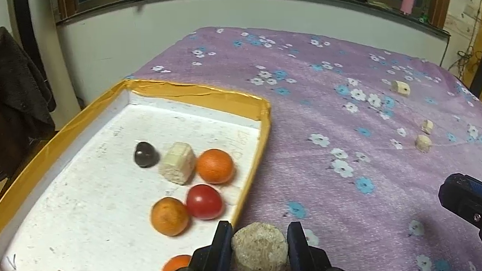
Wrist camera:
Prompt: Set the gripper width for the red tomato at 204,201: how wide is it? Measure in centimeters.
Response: I'd say 3.0 cm.

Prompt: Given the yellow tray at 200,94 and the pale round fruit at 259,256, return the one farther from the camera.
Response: It would be the yellow tray.

